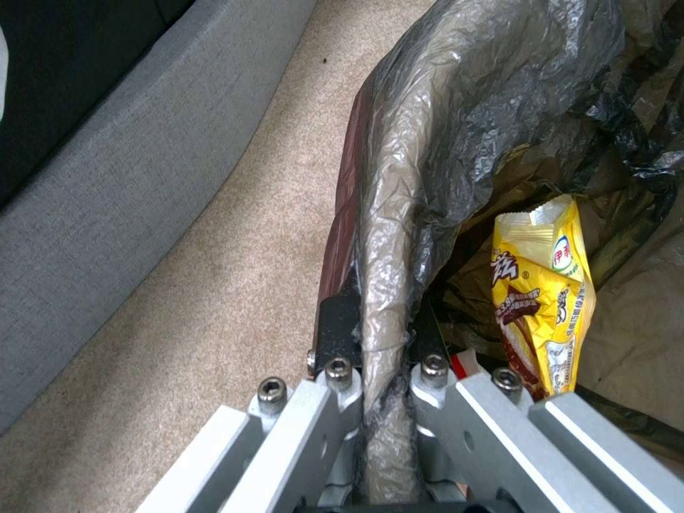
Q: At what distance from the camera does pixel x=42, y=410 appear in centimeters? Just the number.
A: 44.9
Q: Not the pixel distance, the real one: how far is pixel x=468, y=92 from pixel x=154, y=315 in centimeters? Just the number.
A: 49.6
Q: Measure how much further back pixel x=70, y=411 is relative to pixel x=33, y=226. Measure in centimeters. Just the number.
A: 7.6
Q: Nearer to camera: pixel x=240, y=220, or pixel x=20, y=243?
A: pixel x=20, y=243
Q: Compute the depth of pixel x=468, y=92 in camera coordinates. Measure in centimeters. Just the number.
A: 12.6
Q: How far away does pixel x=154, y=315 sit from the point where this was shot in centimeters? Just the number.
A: 49.5
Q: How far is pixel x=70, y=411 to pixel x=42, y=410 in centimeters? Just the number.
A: 4.0
